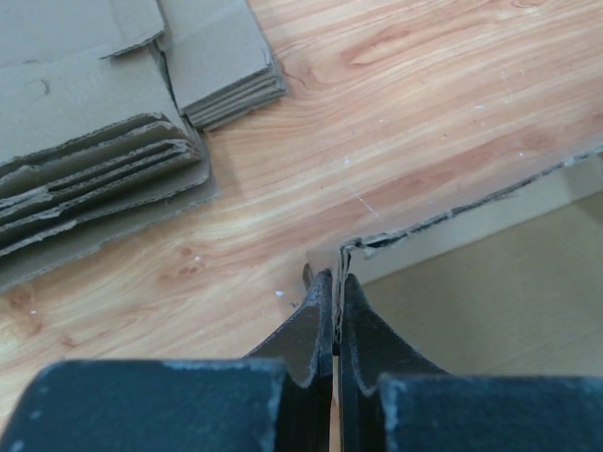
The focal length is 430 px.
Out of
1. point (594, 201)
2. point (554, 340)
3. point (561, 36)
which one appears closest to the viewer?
point (554, 340)

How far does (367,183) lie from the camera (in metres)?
0.256

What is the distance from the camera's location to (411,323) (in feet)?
0.765

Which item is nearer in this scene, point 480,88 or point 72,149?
point 72,149

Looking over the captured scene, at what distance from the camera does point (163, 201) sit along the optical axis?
212 mm

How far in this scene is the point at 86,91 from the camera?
23.7 cm

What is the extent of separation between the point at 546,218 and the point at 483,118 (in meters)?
0.074

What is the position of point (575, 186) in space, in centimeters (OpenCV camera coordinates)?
(17.3, -2.5, 25.2)

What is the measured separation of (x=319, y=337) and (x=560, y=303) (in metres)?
0.206

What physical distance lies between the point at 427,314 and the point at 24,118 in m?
0.241

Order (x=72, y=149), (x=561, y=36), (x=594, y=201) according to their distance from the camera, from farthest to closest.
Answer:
(x=561, y=36)
(x=594, y=201)
(x=72, y=149)

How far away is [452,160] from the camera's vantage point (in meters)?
0.258

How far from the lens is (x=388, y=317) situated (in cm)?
23.5

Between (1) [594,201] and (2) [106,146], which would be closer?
(2) [106,146]

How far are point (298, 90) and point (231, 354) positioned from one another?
165 millimetres

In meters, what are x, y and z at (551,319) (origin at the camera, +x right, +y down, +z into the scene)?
(0.143, 0.054, 0.230)

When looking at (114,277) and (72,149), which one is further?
(114,277)

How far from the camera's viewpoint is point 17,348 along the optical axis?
0.791 ft

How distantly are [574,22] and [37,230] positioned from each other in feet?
1.139

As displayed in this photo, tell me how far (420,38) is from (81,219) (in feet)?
0.754

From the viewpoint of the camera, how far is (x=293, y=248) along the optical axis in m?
0.248

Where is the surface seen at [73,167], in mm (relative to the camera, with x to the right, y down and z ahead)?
(-94, -24, 187)

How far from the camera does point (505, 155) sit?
25.7cm
